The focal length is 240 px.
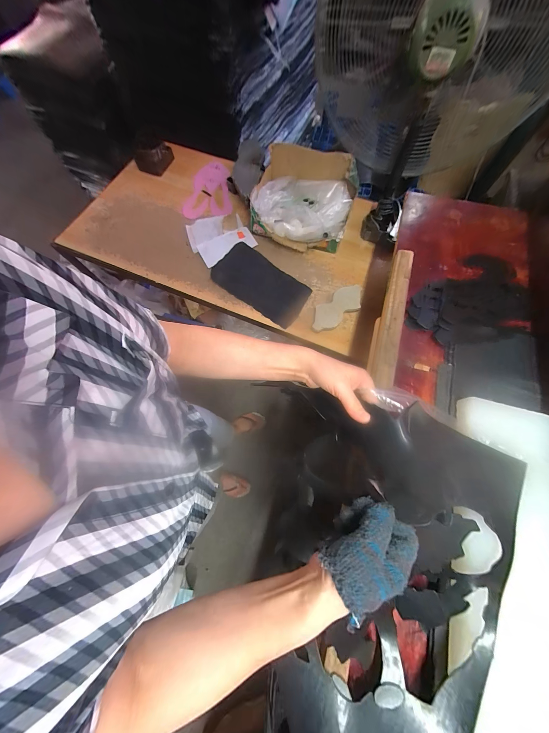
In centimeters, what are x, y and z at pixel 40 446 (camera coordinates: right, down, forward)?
(-14.6, 5.0, 15.0)

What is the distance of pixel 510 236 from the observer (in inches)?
22.59

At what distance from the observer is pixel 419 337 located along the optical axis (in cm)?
50.0

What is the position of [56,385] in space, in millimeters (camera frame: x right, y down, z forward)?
(-145, 13, 159)

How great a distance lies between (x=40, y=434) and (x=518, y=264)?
2.810 ft

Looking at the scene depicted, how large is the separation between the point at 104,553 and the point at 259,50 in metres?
1.453

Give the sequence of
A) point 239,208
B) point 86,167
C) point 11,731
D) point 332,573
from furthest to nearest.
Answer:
point 86,167 > point 239,208 > point 332,573 > point 11,731

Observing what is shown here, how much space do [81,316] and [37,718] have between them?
247mm

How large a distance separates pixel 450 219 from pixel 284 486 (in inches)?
46.07

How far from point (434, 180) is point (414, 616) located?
1.622 meters

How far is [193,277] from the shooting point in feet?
2.469

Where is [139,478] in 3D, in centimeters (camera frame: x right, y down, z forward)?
(-12.2, 10.1, 21.6)

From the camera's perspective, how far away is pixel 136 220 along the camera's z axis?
88.3 cm

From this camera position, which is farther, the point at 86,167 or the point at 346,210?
the point at 86,167

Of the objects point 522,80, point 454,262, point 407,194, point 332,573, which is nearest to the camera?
point 332,573

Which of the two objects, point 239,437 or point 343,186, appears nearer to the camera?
point 343,186

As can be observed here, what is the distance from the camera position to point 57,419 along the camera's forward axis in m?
0.158

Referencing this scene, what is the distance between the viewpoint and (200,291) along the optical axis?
0.734 metres

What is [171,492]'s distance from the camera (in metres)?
0.256

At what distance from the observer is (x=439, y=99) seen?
0.638 metres

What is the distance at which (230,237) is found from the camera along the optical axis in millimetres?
794

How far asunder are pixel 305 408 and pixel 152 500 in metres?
1.098
